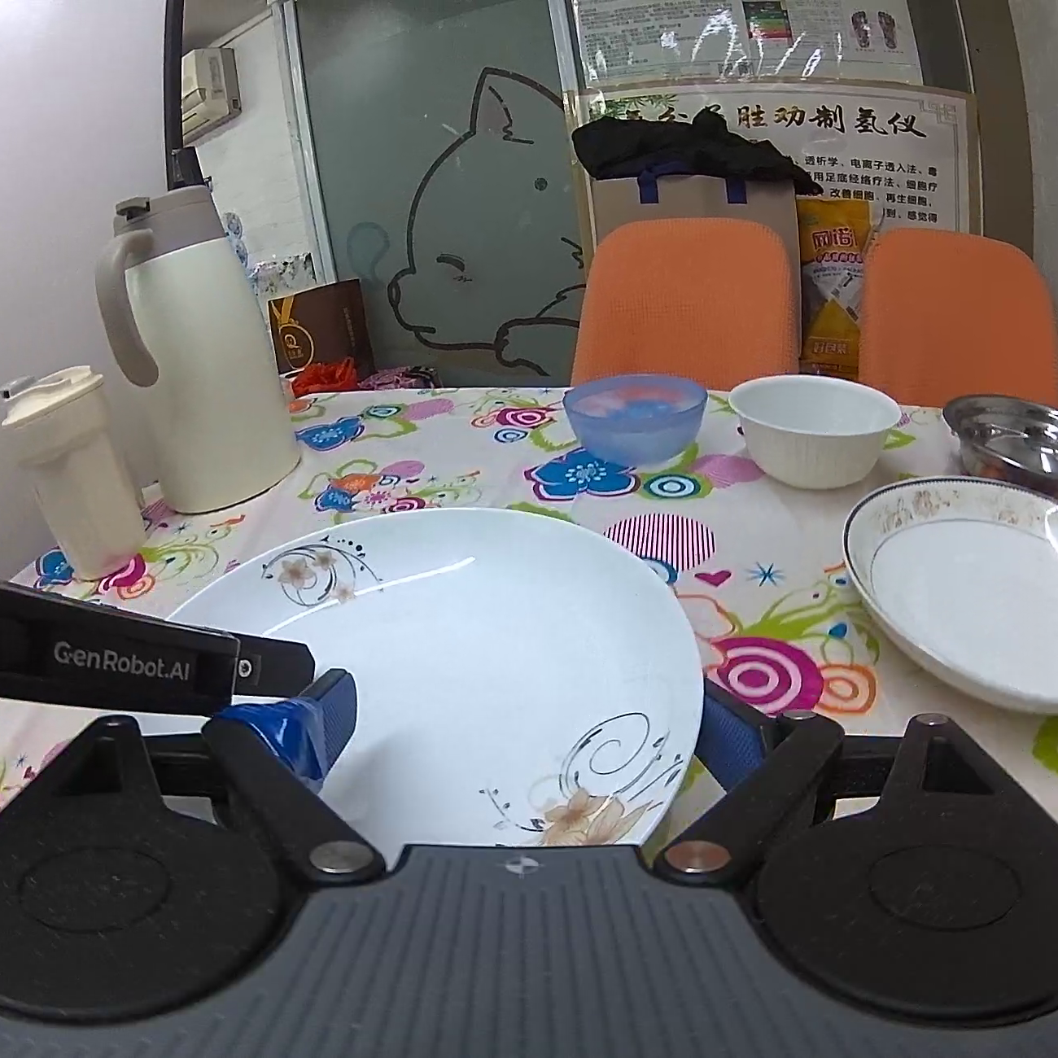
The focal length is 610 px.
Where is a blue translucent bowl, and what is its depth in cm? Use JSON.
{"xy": [667, 424], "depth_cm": 36.9}
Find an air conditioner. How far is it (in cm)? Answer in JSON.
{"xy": [210, 93], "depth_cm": 140.1}
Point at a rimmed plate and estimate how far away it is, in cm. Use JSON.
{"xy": [997, 585], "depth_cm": 24.3}
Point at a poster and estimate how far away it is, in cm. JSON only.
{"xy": [627, 38], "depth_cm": 103.3}
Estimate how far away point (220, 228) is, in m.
0.396
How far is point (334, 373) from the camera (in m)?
1.543
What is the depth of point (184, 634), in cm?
12.0
